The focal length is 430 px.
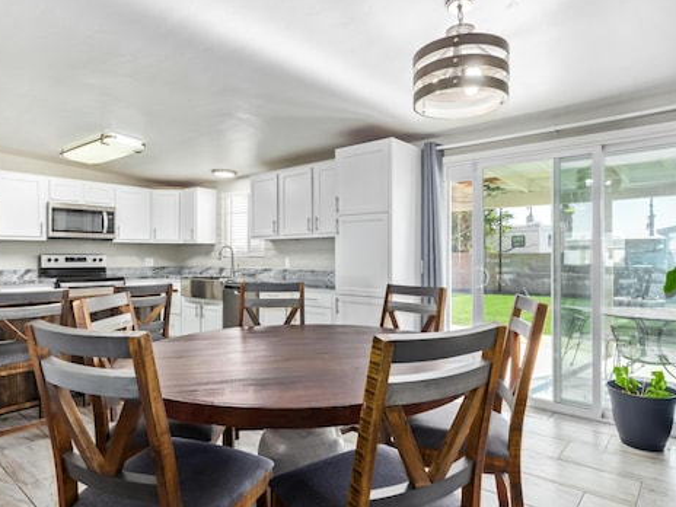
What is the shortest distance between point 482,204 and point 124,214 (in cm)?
436

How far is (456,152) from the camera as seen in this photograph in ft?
12.7

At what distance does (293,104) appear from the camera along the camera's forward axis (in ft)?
10.5

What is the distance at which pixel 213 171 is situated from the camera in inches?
211

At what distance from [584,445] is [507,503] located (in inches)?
42.3

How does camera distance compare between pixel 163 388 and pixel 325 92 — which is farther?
pixel 325 92

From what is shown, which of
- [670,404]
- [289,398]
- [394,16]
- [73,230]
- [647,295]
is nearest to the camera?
[289,398]

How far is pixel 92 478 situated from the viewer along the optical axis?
1.06 metres

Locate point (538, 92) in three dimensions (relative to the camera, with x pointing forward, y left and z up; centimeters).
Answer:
(297, -136, 110)

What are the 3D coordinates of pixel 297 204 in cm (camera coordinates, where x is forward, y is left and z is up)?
(451, 43, 51)

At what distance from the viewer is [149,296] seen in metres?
2.78

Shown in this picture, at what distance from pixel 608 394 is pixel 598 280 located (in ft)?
2.74

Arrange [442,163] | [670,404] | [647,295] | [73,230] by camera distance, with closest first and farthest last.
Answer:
[670,404], [647,295], [442,163], [73,230]

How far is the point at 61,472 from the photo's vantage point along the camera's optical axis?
1114 mm

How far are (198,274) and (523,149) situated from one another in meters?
4.57

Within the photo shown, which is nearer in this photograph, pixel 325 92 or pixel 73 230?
pixel 325 92

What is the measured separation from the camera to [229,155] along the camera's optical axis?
15.3 feet

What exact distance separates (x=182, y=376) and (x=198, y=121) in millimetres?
2765

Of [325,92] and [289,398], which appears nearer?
[289,398]

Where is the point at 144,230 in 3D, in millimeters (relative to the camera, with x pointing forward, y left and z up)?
(5668, 2590, 303)

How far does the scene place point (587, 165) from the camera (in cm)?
334

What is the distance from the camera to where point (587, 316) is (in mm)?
3334

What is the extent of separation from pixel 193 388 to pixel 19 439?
2.39 m
